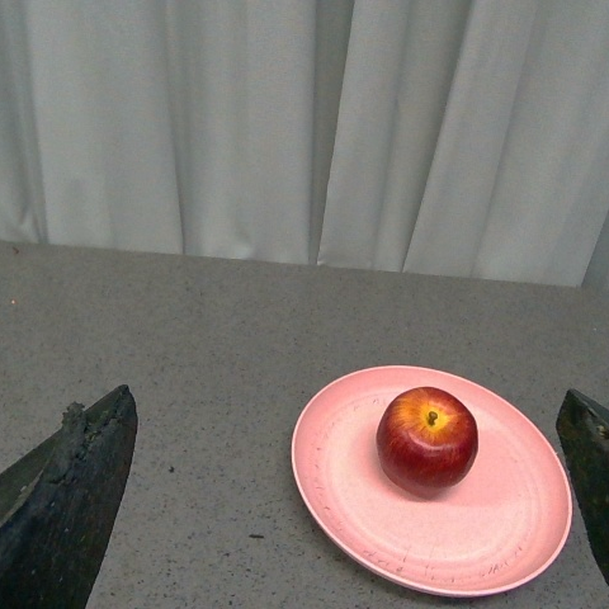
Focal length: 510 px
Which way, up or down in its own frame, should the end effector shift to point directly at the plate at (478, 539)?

down

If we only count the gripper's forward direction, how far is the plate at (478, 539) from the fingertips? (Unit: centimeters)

16.6 cm

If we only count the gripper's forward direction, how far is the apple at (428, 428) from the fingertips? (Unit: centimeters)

21.2 cm

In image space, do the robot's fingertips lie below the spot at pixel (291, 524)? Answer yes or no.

no

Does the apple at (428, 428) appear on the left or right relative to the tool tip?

right

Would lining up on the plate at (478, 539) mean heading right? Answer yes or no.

yes

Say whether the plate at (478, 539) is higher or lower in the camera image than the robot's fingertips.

lower

